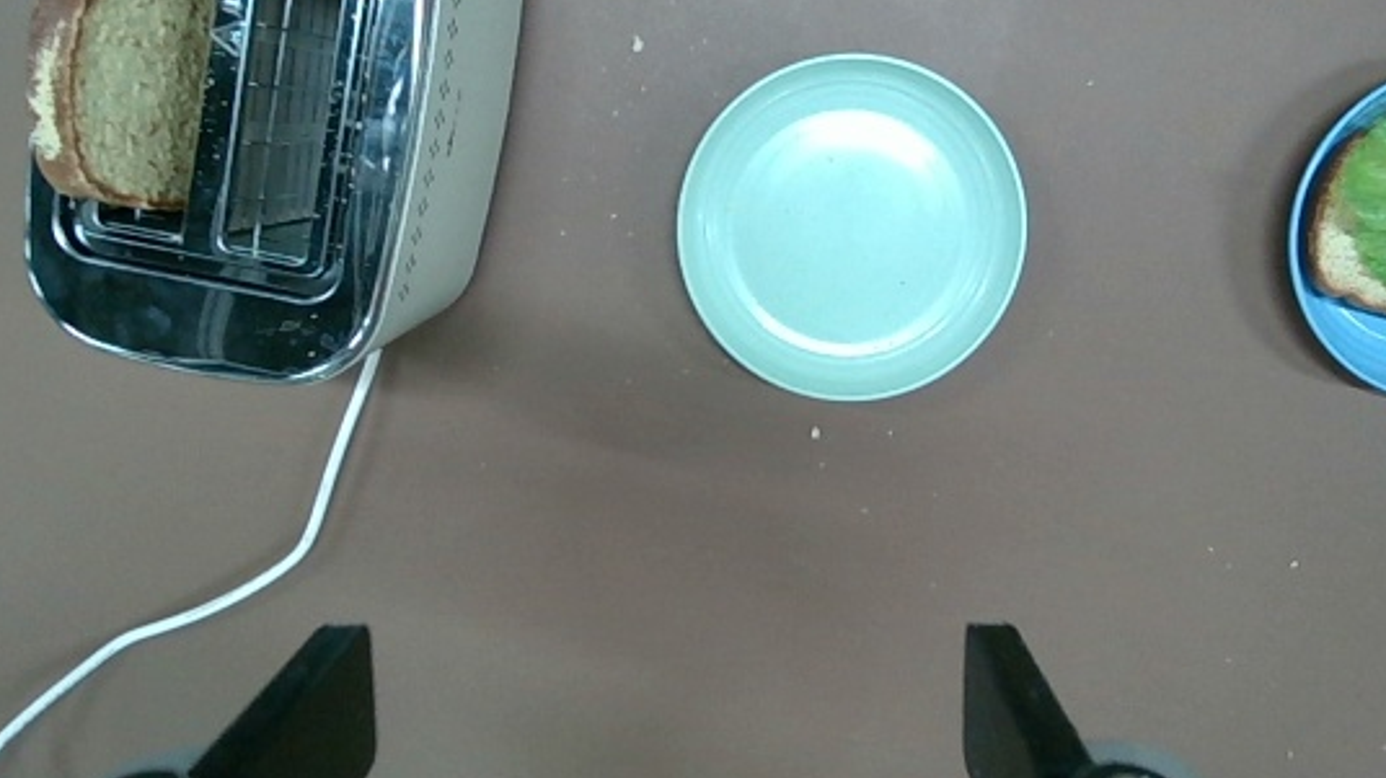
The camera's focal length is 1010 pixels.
Tapping the toaster on its left edge sends it which way, away from the centre or toward the centre of the image?
Answer: Toward the centre.
Gust hitting the toaster on its outward-facing side: would it move left or right in the photo?
Answer: Right.
